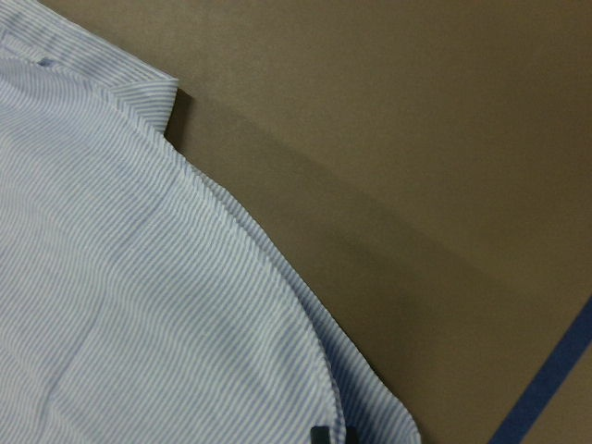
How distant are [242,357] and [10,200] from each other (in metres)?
0.153

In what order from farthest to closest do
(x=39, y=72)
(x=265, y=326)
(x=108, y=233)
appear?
(x=39, y=72) > (x=108, y=233) > (x=265, y=326)

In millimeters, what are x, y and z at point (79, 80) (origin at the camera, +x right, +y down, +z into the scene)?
(-116, -75, 228)

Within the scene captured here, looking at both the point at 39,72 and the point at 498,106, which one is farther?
the point at 39,72

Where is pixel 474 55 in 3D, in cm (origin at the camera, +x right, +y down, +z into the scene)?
(8.3, -7.8, 20.0)

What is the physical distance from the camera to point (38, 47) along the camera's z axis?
241mm

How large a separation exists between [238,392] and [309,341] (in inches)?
1.44

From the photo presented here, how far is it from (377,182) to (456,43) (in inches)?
2.98

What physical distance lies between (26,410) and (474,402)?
8.32 inches

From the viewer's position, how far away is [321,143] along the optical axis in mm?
209

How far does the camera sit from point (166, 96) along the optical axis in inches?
8.43

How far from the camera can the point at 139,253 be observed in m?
0.202

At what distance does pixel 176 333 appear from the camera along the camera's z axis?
190mm

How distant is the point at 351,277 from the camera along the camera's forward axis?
19.8cm

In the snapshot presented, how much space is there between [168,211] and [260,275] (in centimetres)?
5.6

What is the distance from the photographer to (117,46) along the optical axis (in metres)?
0.233

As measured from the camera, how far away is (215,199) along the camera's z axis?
0.201 m

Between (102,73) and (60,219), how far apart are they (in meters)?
0.082

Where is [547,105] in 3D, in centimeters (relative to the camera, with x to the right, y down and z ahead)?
(11.2, -5.2, 19.2)

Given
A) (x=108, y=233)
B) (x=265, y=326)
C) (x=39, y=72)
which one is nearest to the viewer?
(x=265, y=326)

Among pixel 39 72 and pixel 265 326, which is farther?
pixel 39 72

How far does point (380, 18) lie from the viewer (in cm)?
21.0

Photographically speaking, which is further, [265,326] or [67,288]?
[67,288]
